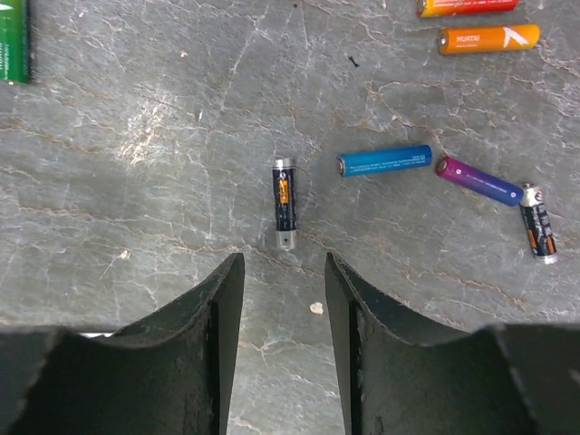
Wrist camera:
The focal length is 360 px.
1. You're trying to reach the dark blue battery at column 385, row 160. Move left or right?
right
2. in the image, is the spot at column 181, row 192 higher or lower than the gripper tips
higher
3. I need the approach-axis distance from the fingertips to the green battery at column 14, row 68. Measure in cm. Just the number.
6.0
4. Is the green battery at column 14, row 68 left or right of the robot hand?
left
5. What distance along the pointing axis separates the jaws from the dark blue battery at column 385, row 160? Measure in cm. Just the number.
4.1
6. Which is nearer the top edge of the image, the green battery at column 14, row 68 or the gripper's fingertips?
the green battery at column 14, row 68
